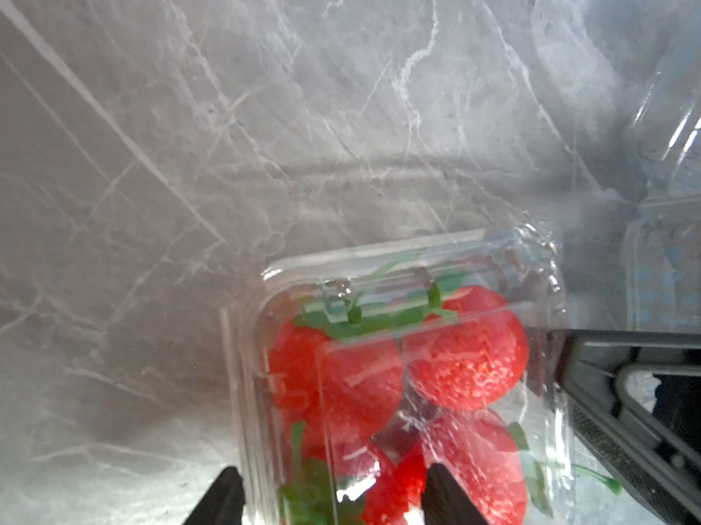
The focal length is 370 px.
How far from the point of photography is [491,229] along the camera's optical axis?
0.157 metres

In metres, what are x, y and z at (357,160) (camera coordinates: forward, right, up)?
(0.133, 0.002, 0.034)

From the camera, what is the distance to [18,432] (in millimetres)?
96

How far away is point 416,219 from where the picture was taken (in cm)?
14.3

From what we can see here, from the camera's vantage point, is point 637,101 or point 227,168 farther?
point 637,101

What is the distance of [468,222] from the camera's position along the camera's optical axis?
15.3cm

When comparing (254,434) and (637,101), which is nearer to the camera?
(254,434)

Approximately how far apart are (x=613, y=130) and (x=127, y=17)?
0.207 metres

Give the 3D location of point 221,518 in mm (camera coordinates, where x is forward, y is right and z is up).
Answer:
(71, -26, -48)

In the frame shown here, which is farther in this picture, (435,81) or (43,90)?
(435,81)

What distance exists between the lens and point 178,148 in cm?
11.1

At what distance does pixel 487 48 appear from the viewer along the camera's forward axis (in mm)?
154

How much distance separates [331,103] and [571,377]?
111mm

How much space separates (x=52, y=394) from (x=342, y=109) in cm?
12.1

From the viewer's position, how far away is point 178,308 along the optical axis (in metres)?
0.111

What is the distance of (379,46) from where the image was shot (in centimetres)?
13.6

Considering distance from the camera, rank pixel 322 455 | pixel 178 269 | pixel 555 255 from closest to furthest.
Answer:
pixel 322 455
pixel 178 269
pixel 555 255

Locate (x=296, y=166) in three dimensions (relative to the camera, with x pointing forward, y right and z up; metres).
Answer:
(0.125, -0.019, 0.030)

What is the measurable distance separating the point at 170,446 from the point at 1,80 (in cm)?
10.6

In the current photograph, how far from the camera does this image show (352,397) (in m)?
0.093

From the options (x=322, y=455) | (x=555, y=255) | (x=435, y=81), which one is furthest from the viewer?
(x=555, y=255)

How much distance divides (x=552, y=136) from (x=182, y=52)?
15.2cm

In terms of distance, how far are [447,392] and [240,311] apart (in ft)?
0.223
